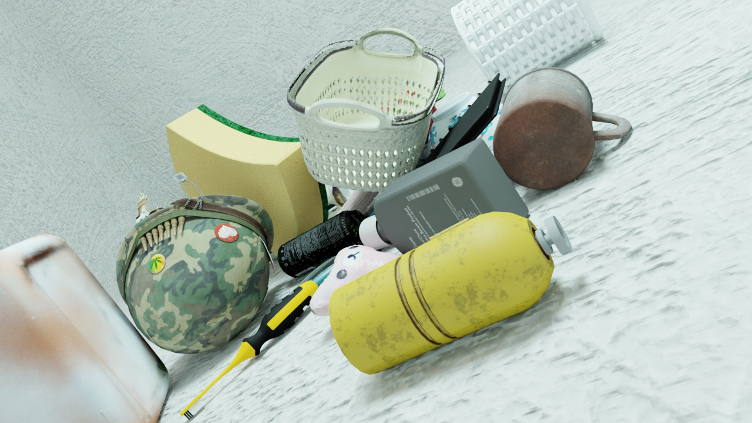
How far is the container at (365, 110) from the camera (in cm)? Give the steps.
Edge pixels: (372, 30), (372, 192)
True size ≈ 21.8 cm
Size in pixels = 192 − 30 = 162 px
Focal length ≈ 540 px
Distance from the camera = focal length × true size / size in pixels = 540 × 21.8 / 162 = 72.7 cm
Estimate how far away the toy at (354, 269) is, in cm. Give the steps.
Edge pixels: (314, 314), (389, 252)
True size ≈ 9.6 cm
Size in pixels = √((389 − 314)² + (314 − 252)²) = 97 px
Distance from the camera = focal length × true size / size in pixels = 540 × 9.6 / 97 = 53.4 cm
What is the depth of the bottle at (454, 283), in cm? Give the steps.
Edge pixels: (334, 335), (551, 245)
True size ≈ 16.2 cm
Size in pixels = √((551 − 334)² + (335 − 245)²) = 235 px
Distance from the camera = focal length × true size / size in pixels = 540 × 16.2 / 235 = 37.2 cm
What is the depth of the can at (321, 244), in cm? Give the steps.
Edge pixels: (279, 264), (366, 216)
True size ≈ 13.6 cm
Size in pixels = √((366 − 279)² + (264 − 216)²) = 99 px
Distance from the camera = focal length × true size / size in pixels = 540 × 13.6 / 99 = 74.2 cm
